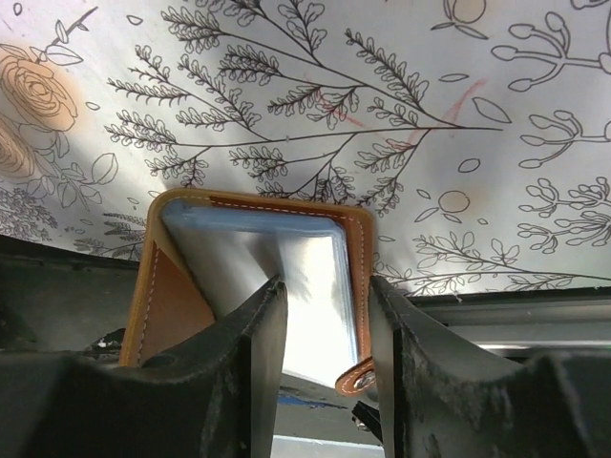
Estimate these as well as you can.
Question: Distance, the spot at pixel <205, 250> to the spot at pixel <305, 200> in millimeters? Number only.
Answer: 42

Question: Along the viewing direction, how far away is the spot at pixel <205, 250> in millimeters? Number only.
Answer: 152

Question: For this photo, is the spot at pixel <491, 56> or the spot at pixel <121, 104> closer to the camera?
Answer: spot at pixel <491, 56>

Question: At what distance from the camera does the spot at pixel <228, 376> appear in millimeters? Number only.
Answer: 69

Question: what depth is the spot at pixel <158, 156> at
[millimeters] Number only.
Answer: 144

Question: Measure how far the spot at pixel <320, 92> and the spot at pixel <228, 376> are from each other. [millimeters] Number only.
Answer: 76

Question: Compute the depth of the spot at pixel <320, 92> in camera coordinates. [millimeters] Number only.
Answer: 111

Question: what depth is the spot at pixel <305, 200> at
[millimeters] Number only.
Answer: 139

